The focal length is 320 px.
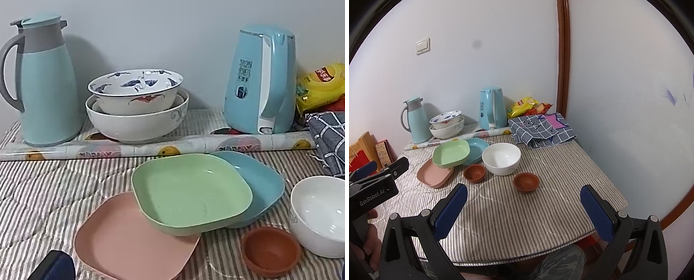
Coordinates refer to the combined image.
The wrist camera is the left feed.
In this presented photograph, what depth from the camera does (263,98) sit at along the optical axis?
56.2 centimetres

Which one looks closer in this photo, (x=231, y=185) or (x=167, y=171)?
(x=231, y=185)

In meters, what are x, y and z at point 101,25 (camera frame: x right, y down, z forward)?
(-0.153, -0.244, 0.639)

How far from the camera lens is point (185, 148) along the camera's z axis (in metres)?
0.56

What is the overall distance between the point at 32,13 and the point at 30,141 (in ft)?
0.90

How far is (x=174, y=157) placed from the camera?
17.99 inches

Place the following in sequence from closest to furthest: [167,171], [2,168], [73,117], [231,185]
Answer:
[231,185], [167,171], [2,168], [73,117]

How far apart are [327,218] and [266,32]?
0.33m

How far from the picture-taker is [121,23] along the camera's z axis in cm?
64.1

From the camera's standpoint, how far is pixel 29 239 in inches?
15.71

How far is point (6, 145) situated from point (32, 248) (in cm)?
28.1

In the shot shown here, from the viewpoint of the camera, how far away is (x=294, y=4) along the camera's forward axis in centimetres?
63.7

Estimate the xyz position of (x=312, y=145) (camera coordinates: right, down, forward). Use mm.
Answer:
(262, 9, 564)

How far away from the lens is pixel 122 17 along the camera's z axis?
0.64 meters

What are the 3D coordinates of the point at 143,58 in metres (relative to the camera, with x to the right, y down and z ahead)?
(-0.065, -0.176, 0.680)

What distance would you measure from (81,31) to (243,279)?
22.34 inches

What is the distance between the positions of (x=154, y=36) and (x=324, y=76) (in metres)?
0.38

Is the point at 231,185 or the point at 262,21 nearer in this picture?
the point at 231,185

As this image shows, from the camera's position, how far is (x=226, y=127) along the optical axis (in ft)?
2.16

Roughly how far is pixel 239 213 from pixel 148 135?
0.25 m

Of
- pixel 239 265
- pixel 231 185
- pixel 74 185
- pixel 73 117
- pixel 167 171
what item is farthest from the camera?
pixel 73 117

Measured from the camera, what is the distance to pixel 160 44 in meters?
0.67

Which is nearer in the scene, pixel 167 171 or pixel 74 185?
pixel 167 171
